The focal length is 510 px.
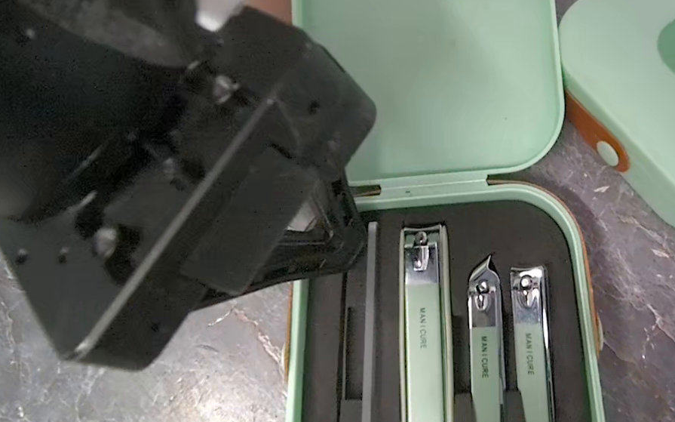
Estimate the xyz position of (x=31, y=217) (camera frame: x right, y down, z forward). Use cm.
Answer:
(-5.7, 0.1, 12.0)

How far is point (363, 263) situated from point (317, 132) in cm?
10.0

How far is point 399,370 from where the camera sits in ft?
0.606

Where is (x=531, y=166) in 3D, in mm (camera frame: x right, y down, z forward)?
(82, -18, 203)

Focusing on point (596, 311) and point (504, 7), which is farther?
point (504, 7)

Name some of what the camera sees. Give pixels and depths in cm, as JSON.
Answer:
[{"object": "nail file", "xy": [368, 357], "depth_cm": 19.0}, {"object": "large clipper", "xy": [424, 349], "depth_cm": 18.4}, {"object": "small clipper", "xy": [533, 357], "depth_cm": 17.2}, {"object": "raised lid", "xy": [431, 58], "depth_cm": 20.7}]

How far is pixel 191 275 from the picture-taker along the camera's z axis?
10.4cm

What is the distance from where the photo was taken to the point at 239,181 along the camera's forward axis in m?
0.102

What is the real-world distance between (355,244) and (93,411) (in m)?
0.118

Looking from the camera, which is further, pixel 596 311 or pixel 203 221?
pixel 596 311

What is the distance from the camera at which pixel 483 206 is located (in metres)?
0.195

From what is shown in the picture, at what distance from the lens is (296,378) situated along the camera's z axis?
7.61 inches

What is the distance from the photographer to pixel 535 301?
0.583 ft

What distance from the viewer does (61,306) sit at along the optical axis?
0.107m

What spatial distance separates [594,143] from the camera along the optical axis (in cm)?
19.2

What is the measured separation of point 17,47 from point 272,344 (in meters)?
0.143

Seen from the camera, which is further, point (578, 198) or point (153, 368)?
point (153, 368)
